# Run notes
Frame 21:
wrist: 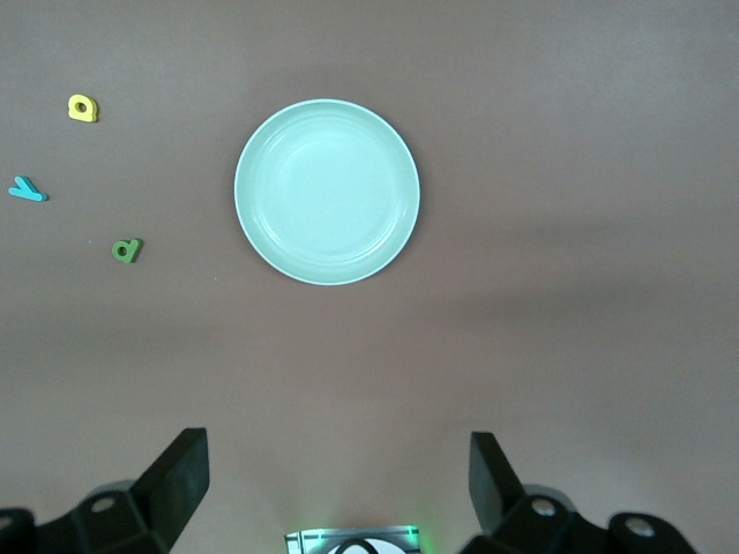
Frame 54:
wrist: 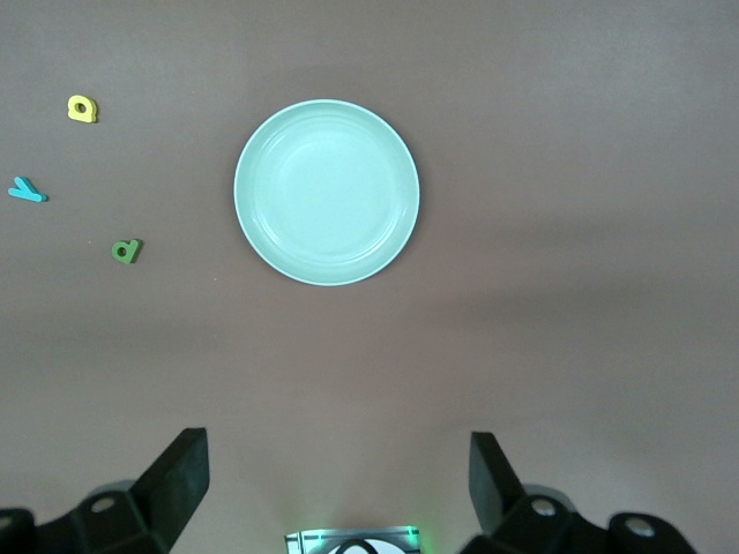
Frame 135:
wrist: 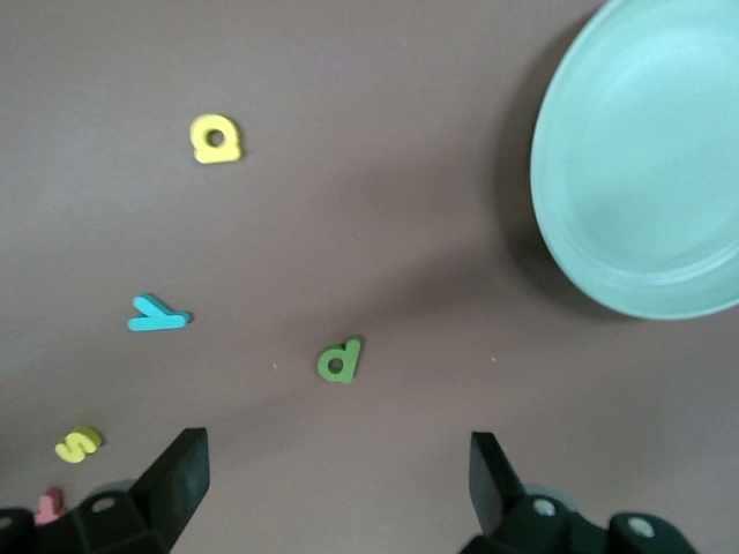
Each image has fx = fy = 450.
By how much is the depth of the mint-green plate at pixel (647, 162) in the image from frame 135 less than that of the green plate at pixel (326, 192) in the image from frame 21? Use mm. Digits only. 230
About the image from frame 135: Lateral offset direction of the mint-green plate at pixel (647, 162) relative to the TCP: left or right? right
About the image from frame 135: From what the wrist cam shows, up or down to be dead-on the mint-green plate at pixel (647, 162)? up
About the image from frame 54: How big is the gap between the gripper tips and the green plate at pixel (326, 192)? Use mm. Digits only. 371
